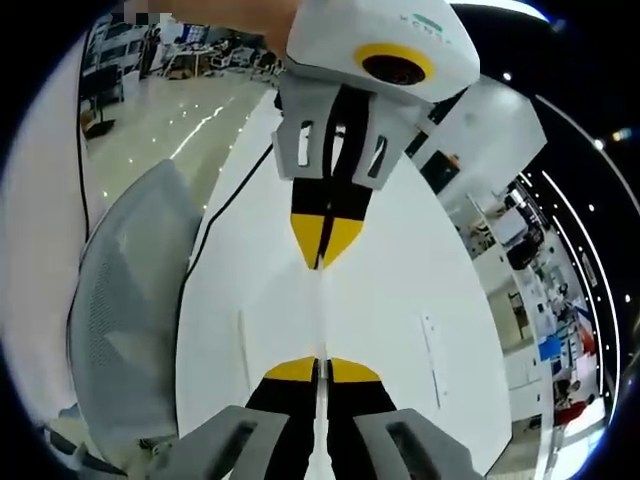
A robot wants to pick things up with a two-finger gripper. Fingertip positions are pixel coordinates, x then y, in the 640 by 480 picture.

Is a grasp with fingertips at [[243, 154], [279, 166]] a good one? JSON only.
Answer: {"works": true}

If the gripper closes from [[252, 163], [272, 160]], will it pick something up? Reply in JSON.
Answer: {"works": false, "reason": "off_balance"}

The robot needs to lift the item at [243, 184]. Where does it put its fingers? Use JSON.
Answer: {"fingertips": [[251, 158], [274, 165]]}

